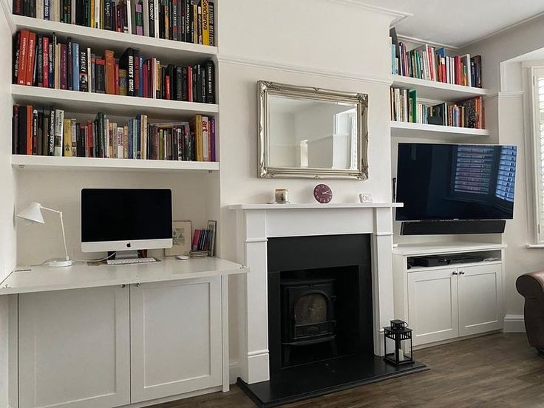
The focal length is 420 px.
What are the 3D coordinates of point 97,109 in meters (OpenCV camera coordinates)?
(-1.15, -0.62, 2.79)

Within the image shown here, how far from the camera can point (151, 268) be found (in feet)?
8.12

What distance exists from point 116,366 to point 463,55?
4173 mm

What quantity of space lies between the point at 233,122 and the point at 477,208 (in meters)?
2.46

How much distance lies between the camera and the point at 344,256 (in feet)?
10.6

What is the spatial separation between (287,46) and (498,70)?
2.24 m

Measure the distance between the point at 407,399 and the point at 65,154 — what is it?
8.45 feet

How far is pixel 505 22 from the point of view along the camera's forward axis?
12.5 feet

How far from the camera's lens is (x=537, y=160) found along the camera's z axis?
3943 mm

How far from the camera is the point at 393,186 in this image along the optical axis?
12.7 feet

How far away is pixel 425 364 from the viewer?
3184mm

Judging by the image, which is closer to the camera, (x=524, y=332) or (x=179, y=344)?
(x=179, y=344)

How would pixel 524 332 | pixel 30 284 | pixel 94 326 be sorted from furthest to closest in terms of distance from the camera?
pixel 524 332
pixel 94 326
pixel 30 284

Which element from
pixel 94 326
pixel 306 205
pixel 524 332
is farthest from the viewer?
pixel 524 332

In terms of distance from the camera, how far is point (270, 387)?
8.94 ft

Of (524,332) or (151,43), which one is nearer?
(151,43)

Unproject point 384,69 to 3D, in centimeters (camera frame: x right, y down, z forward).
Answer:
(93, -111, 352)

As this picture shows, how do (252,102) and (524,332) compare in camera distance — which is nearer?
(252,102)

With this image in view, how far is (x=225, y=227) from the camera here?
9.60 feet

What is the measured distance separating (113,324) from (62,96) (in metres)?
1.38

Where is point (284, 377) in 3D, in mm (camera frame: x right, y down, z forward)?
(83, 1181, 2889)

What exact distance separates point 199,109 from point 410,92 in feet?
6.60

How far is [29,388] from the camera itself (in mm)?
2285
